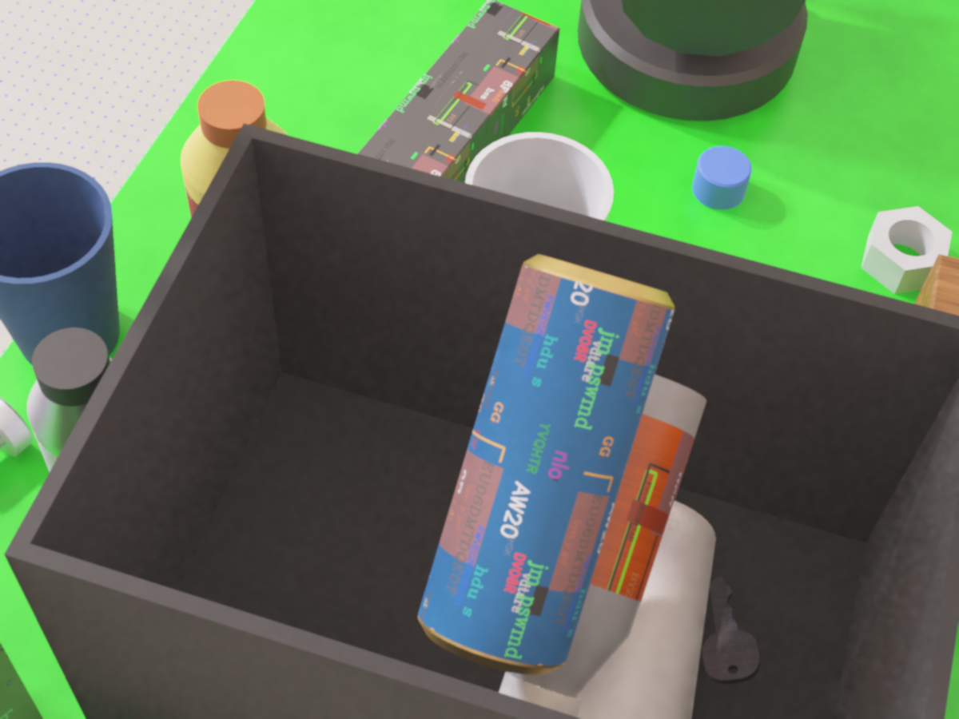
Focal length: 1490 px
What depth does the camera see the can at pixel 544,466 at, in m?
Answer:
Roughly 0.478 m.
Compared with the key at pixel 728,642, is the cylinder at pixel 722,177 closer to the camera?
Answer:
Nope.
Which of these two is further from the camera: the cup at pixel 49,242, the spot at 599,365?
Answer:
The cup at pixel 49,242 is farther.
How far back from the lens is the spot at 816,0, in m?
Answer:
The spot at 816,0 sits about 0.891 m away.
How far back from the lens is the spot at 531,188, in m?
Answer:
Depth: 0.693 m.
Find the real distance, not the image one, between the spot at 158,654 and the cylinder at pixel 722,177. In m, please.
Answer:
Roughly 0.410 m in a straight line.
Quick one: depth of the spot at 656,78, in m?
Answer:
It's roughly 0.807 m from the lens.
